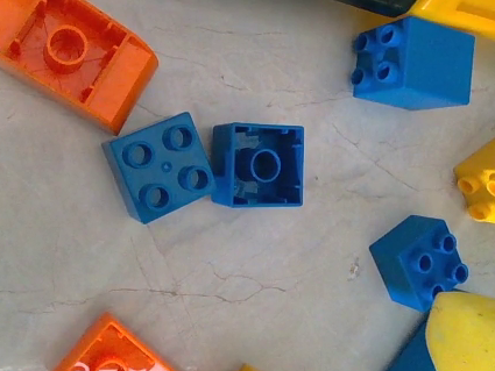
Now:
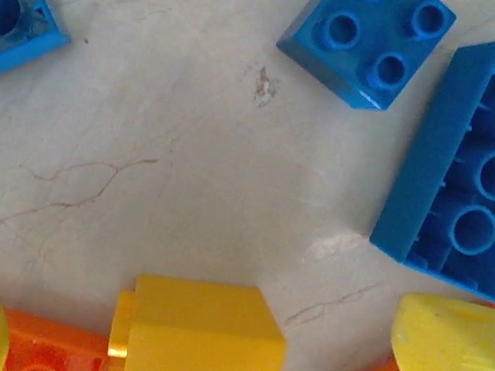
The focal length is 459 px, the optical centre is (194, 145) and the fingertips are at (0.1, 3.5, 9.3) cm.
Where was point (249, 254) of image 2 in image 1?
out of view
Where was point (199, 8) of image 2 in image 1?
[340, 209]
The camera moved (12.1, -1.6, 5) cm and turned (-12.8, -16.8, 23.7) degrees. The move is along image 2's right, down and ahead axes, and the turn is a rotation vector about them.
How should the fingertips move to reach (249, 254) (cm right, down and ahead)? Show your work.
In image 1: out of view, so can't triangulate
Depth: about 14.0 cm
Right of the camera = (x - centre x) * depth / focal length = (249 - 194) * 14.0 / 459 = 1.7 cm
Down from the camera = (y - centre y) * depth / focal length = (254 - 145) * 14.0 / 459 = 3.3 cm
Offset = (right, down, depth) - fingertips = (1.7, 3.3, 14.0) - (0.1, 3.5, 9.3) = (1.6, -0.2, 4.7) cm
If I closed now, would that point be between the fingertips? no
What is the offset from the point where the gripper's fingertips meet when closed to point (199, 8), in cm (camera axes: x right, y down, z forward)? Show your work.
In image 1: (340, 209)
Lens distortion: small
Corrected for the turn = (340, 209) rotated by (12.8, 16.8, -23.7) degrees = (501, 4)
Shift in x = 501 - 199 = 302 px
Pixels from centre = 501 - 194 = 307 px
Depth = (focal length * move right - pixels from centre * move ahead) / shift = (459 * 12.1 - 307 * 5) / 302 = (5553.9 - 1535) / 302 = 4018.9 / 302 = 13.3 cm
Right of the camera = (x - centre x) * depth / focal length = (199 - 194) * 13.3 / 459 = 0.1 cm
Down from the camera = (y - centre y) * depth / focal length = (8 - 145) * 13.3 / 459 = -4.0 cm
Offset = (right, down, depth) - fingertips = (0.1, -4.0, 13.3) - (0.1, 3.5, 9.3) = (0.0, -7.5, 4.0) cm
If I closed now, would that point be between the fingertips? no
